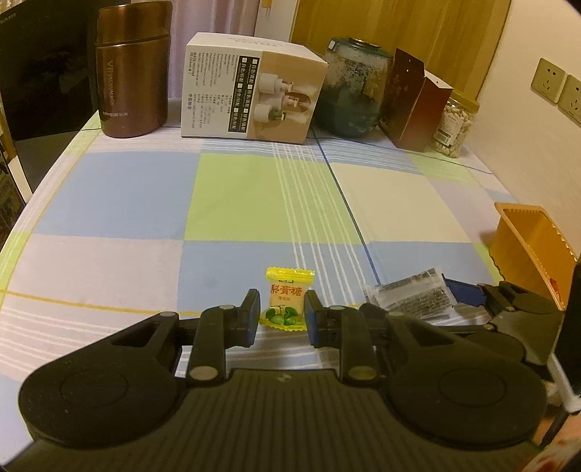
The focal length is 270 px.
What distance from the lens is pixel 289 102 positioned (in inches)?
13.06

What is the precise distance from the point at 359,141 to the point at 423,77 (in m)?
0.16

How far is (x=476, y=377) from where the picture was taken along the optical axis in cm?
4.7

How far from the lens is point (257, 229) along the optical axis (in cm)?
25.5

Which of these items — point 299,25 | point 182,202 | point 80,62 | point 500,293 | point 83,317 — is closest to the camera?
point 83,317

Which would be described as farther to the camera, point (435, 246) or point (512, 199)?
point (512, 199)

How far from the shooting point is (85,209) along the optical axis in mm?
226

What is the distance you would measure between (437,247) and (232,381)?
0.30m

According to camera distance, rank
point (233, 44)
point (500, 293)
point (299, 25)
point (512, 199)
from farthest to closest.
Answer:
point (512, 199), point (299, 25), point (233, 44), point (500, 293)

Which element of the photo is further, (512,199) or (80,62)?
(80,62)

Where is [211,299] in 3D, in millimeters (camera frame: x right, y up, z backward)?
(-53, -53, -195)

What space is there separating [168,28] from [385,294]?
402 mm

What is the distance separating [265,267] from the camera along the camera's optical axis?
0.23 meters

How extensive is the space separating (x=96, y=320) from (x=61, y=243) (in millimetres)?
96

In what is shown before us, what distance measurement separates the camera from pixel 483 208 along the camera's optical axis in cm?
37.4

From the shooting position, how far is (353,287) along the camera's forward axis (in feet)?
0.75

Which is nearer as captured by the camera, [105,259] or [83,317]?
[83,317]

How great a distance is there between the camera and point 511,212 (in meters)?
0.27

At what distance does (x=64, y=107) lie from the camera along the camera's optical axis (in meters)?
0.45

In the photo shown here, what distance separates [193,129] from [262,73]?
0.12 meters

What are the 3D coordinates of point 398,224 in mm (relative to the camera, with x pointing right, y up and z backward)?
(137, 6, -300)

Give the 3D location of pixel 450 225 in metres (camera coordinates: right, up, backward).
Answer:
(0.228, 0.005, -0.318)

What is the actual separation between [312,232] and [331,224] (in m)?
0.03
